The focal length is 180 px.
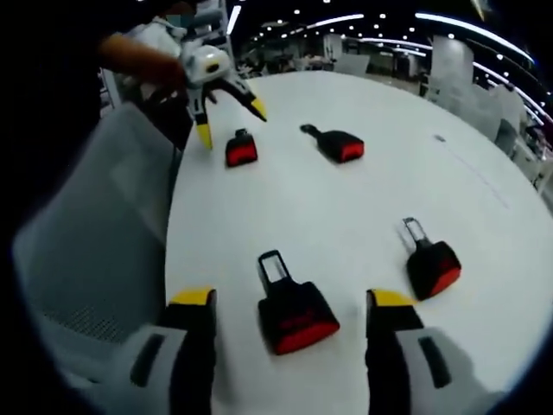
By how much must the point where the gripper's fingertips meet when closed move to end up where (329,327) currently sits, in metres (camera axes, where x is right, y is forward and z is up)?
(0.027, -0.024, -0.015)

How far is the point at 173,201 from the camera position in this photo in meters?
0.245

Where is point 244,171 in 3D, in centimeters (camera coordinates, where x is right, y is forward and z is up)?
(-5.9, 26.9, 6.1)

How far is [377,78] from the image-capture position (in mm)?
3642

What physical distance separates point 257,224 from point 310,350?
0.451 feet

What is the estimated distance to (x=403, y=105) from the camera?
1.650 ft

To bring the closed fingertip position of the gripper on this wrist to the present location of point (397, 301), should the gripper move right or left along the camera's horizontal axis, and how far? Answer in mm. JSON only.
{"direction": "right", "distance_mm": 60}

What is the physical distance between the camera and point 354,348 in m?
0.104

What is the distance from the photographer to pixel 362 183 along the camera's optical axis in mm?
224

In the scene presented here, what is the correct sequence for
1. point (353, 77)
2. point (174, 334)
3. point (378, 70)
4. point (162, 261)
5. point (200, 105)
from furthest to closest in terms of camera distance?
point (378, 70)
point (353, 77)
point (200, 105)
point (162, 261)
point (174, 334)

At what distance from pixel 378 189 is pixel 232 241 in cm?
19.0

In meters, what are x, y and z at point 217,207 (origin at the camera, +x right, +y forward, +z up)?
(-0.084, 0.222, 0.005)

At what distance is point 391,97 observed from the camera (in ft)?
1.947

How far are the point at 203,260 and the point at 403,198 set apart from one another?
0.252 m

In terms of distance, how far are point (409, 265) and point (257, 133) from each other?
1.163 ft

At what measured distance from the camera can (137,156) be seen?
0.735 ft

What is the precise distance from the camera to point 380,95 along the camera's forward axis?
0.594m

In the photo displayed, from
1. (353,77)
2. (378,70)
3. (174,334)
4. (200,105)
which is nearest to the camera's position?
(174,334)

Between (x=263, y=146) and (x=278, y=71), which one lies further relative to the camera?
(x=278, y=71)

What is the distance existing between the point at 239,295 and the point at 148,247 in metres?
0.133

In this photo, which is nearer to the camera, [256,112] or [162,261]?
[162,261]

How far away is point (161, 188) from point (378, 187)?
33.8cm

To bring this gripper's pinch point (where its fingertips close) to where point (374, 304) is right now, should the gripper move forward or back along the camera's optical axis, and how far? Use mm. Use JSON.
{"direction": "back", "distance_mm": 45}

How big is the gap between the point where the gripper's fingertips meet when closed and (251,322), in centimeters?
4.2

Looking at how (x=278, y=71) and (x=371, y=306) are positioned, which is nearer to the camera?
(x=371, y=306)

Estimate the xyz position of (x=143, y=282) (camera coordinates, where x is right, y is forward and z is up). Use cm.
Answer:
(-14.9, 14.0, -7.5)

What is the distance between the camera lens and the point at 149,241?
18.3 centimetres
